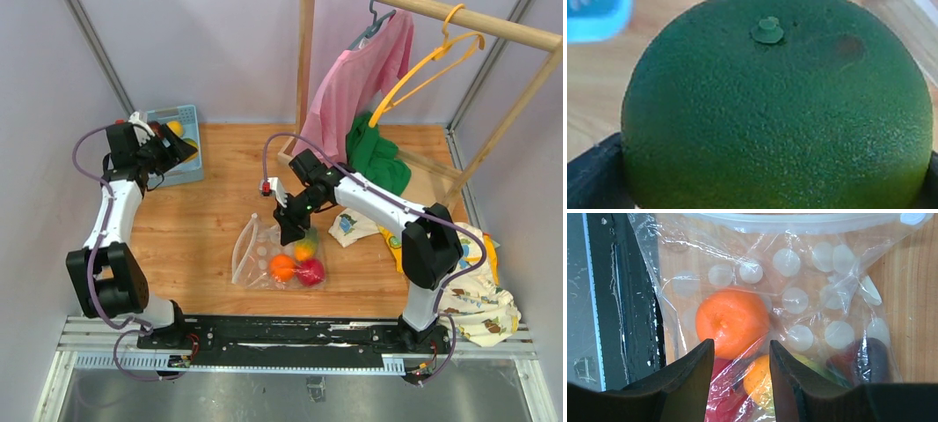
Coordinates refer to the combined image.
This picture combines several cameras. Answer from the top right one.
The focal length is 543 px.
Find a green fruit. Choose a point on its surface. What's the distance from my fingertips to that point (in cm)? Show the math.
Where the fingertips would meet: at (775, 152), depth ≈ 14.9 cm
Green fruit: at (776, 136), depth ≈ 10.5 cm
Ahead = object depth − fingertip depth = 10.5 − 14.9 = -4.4 cm
Right of the fingertips ≈ 0.1 cm
Down from the fingertips ≈ -0.9 cm
Distance = √(ahead² + right² + down²) = √((-4.4)² + 0.1² + (-0.9)²) = 4.5 cm
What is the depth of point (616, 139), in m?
0.14
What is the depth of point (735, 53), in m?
0.11
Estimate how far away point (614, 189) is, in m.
0.12
